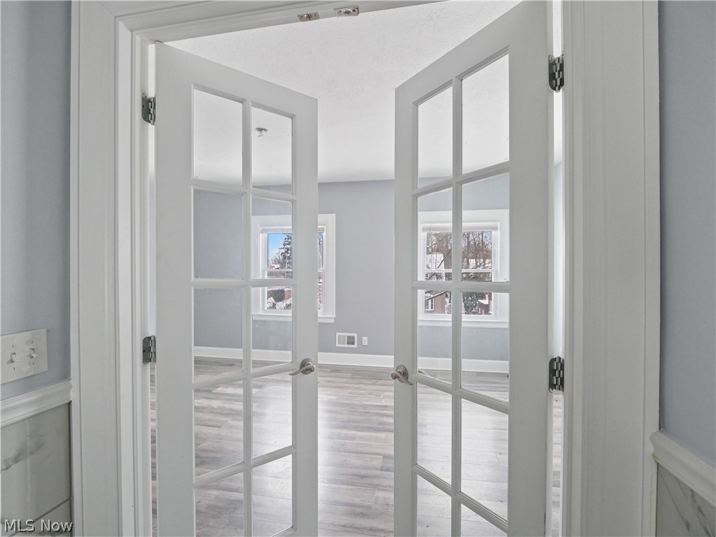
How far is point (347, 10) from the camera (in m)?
0.942
